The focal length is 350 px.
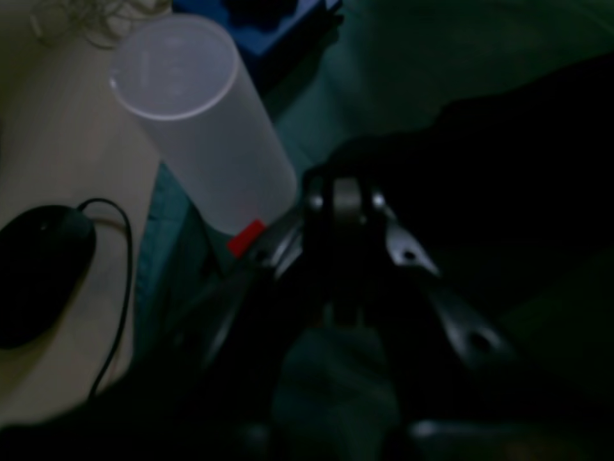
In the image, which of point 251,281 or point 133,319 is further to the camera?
point 133,319

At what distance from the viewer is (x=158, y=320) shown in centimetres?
26.2

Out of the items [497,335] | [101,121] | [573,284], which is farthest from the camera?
[101,121]

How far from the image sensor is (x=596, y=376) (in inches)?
8.53

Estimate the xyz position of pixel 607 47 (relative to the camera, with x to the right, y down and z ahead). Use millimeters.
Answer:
(285, -174, 299)

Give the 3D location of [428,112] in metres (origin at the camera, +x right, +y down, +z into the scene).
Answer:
(0.109, -0.105, 0.300)

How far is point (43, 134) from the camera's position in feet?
1.070

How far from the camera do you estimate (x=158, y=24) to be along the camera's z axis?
173mm

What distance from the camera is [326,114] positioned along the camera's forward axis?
31.3cm

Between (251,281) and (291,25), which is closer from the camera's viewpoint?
(251,281)

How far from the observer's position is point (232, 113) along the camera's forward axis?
0.182 meters

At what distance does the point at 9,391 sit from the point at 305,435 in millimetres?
210

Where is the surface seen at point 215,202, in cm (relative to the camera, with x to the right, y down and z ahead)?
(-5.9, -1.8, 23.9)

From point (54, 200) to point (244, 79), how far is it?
21.6cm

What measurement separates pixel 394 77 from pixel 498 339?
0.306m

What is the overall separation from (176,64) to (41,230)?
17.4 centimetres

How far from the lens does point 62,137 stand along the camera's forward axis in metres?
0.323

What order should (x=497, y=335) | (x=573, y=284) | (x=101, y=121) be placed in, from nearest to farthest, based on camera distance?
1. (x=497, y=335)
2. (x=573, y=284)
3. (x=101, y=121)

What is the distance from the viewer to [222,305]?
0.235 feet

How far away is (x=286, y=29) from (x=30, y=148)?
0.241 metres

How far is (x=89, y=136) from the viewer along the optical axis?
1.053 feet

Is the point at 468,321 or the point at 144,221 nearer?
the point at 468,321

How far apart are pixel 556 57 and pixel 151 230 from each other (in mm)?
389
